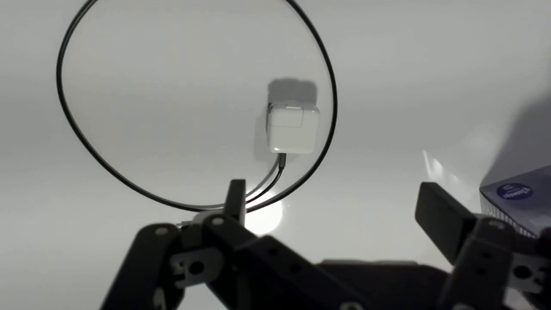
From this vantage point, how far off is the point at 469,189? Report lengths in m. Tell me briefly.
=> Seen from the camera, the point at 469,189 lies at a depth of 0.365m.
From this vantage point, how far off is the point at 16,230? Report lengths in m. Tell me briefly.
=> Seen from the camera, the point at 16,230 lies at a depth of 0.345m.
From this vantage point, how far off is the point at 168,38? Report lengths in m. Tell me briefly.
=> Seen from the camera, the point at 168,38 lies at a depth of 0.276m.
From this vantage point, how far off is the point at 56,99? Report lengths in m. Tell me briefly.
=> Seen from the camera, the point at 56,99 lies at a depth of 0.291m.
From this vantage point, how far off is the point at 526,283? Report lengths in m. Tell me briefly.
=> Seen from the camera, the point at 526,283 lies at a depth of 0.114m.
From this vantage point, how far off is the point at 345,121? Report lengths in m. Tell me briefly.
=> Seen from the camera, the point at 345,121 lies at a depth of 0.321m.
